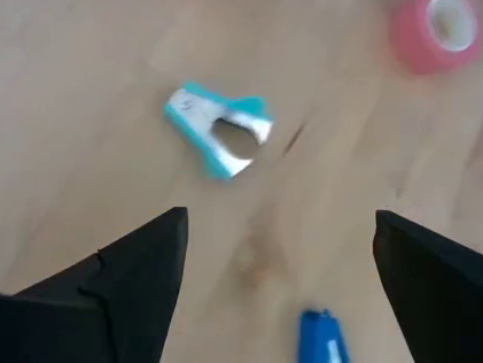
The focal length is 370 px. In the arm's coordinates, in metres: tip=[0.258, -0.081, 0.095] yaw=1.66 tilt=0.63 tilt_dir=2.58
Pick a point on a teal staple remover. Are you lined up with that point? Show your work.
Teal staple remover: pixel (199, 116)
Going straight down, the gripper lands at: (188, 219)
Offset right in the image ≈ 0.001 m
Offset up in the image ≈ 0.054 m
Image right, in the arm's axes = (cos(yaw), sin(yaw)) = (cos(1.66), sin(1.66)) = (-0.089, 0.996)
Image up, in the arm's axes = (-sin(yaw), cos(yaw)) = (-0.996, -0.089)
Move = offset right × image right + offset up × image up = 0.001 × (-0.089, 0.996) + 0.054 × (-0.996, -0.089) = (-0.054, -0.004) m
New position = tip + move = (0.258, -0.081) + (-0.054, -0.004) = (0.204, -0.085) m
Distance to move = √((-0.054)² + (-0.004)²) = 0.054 m
Lined up (within 0.02 m)? 0.054 ≥ 0.02, so no
